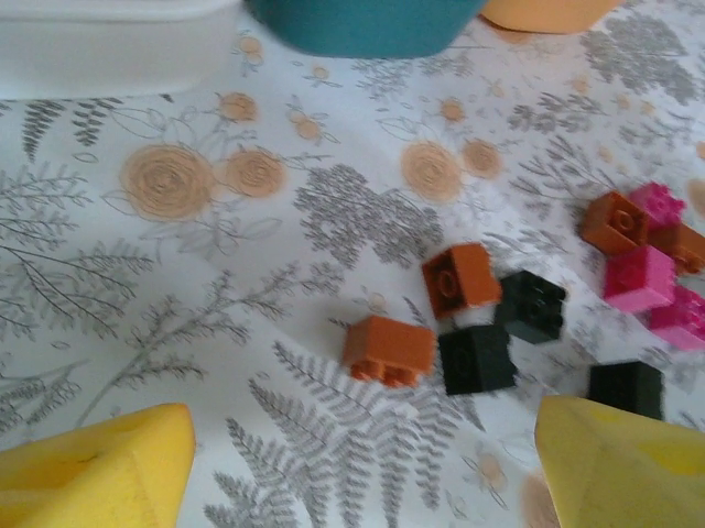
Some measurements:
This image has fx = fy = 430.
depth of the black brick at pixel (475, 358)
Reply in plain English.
The depth is 19.6cm.

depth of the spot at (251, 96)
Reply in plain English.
The depth is 23.3cm.

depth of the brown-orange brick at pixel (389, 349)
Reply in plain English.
The depth is 18.0cm.

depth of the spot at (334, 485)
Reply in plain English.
The depth is 18.5cm.

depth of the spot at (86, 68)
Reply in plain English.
The depth is 17.2cm.

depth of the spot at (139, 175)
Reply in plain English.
The depth is 19.8cm.

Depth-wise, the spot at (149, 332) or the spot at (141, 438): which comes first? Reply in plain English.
Going with the spot at (141, 438).

